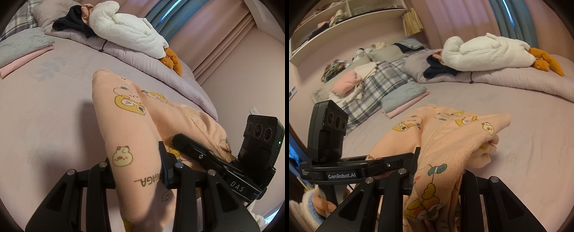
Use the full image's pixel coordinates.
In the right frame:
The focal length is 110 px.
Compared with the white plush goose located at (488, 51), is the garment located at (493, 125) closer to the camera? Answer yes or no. yes
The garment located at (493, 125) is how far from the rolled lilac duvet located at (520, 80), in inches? 17.5
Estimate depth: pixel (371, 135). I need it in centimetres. 46.0
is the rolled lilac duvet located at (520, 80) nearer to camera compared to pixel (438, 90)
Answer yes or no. yes
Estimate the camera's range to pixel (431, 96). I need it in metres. 0.554
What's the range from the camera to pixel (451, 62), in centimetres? 48.6
